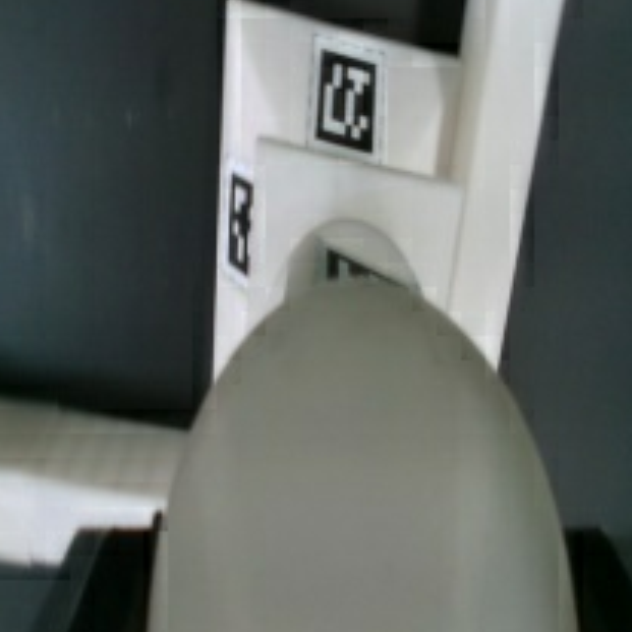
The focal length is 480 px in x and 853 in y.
From the camera, how far is the point at <328, 105> in millimeters? Answer: ~163 millimetres
the point at <554, 108> further than 100 millimetres from cam
Yes or no? Answer: Yes
depth from camera for the point at <508, 209>
Measure in millimeters. Answer: ~160 millimetres
Find the depth of the point at <587, 374>. Measure in millimeters. Answer: ~210 millimetres
Checking: how far is the point at <587, 374> from the point at <300, 16> in millimeters? Answer: ~150 millimetres
How far does the camera sit from the point at <16, 529> in millimeters? Answer: ~179 millimetres
